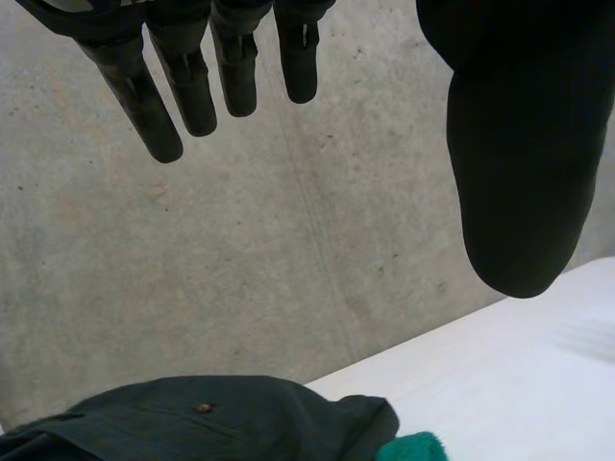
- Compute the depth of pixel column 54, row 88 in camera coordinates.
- 23.6 in.
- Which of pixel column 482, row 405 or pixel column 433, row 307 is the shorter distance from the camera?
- Pixel column 482, row 405.
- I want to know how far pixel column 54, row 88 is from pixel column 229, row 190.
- 12.5 in.
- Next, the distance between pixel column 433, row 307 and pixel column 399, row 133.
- 14.1 in.
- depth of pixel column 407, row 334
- 29.3 in.
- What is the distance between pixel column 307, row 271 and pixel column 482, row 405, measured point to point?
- 13.8 in.
